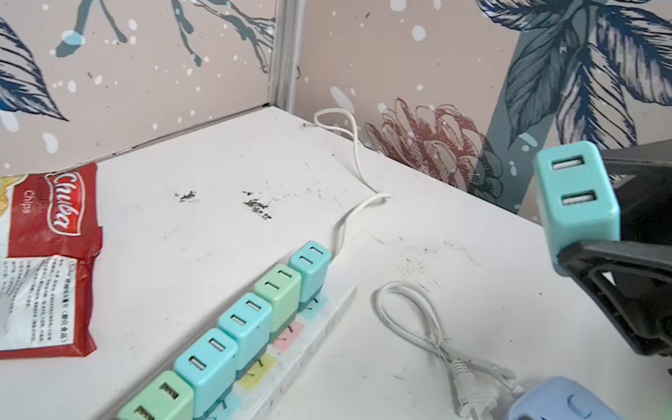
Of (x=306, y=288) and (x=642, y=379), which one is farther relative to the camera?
(x=642, y=379)

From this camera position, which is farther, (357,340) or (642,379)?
(642,379)

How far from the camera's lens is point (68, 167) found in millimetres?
601

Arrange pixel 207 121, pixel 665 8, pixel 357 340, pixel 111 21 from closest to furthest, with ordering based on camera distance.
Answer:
pixel 357 340, pixel 665 8, pixel 111 21, pixel 207 121

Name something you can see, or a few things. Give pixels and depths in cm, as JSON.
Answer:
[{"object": "plug", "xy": [575, 193], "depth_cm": 18.6}]

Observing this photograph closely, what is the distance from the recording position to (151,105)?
0.68m

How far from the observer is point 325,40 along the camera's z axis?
2.691 feet

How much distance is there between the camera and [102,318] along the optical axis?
1.271ft

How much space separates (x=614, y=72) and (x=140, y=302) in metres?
0.63

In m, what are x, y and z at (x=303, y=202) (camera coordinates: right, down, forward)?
(-0.046, -0.011, 0.600)

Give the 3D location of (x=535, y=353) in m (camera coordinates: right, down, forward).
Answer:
(0.197, 0.133, 0.453)

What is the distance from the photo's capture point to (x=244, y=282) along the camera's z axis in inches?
18.00

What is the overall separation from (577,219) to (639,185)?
7.6 centimetres

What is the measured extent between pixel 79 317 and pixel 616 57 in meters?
0.68

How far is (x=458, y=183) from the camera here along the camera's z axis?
777mm

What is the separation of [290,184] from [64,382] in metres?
0.37

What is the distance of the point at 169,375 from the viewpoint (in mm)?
271

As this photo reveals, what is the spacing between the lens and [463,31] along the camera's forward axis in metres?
0.67
